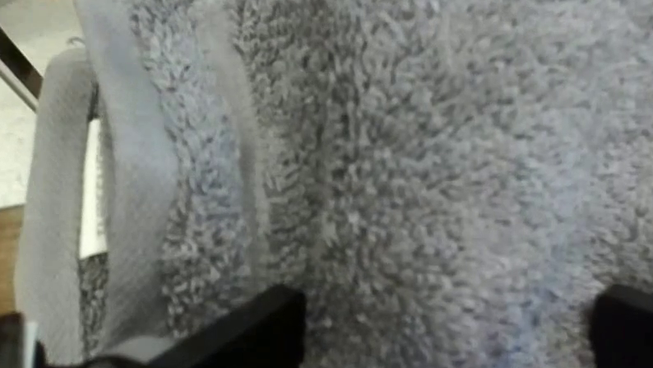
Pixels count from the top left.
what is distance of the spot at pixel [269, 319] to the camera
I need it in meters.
0.111 meters

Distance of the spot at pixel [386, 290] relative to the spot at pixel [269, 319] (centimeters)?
2.6 centimeters

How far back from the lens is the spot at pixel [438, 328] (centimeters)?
11.8 centimeters

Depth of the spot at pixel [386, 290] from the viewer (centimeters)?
12.2 centimeters

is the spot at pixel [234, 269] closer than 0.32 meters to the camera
Yes

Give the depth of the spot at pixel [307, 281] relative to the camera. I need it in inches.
5.1 inches

